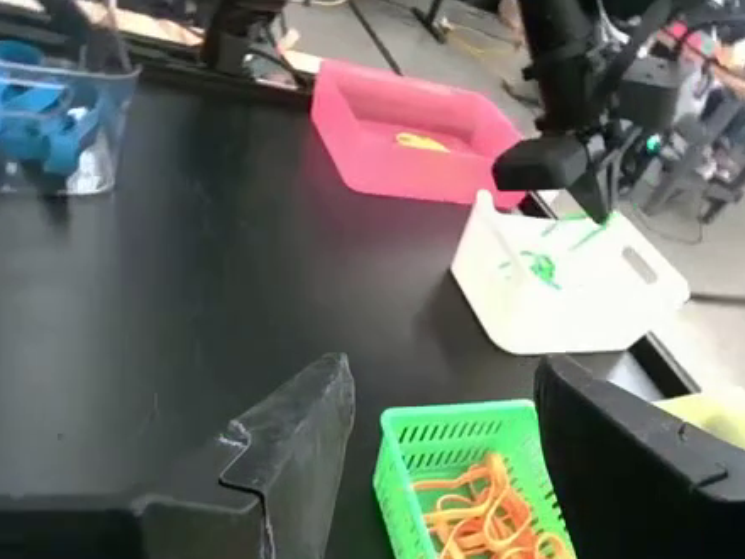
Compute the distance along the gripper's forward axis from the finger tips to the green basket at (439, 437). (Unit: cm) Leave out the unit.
18.2
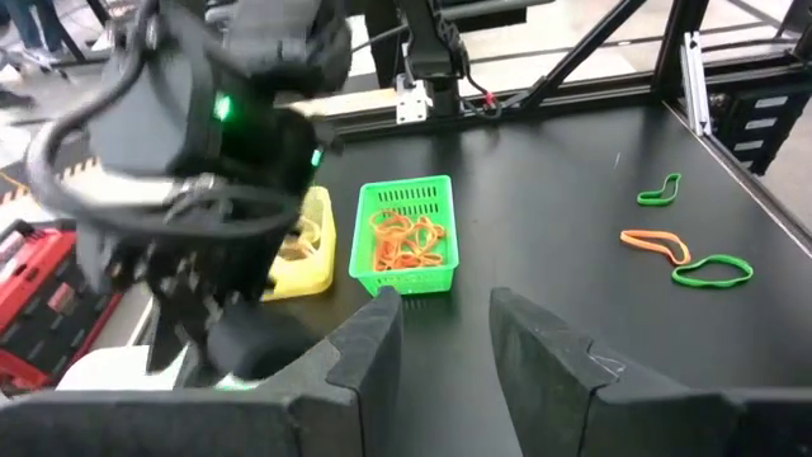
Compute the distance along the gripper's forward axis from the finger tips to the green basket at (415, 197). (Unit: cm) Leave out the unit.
42.1
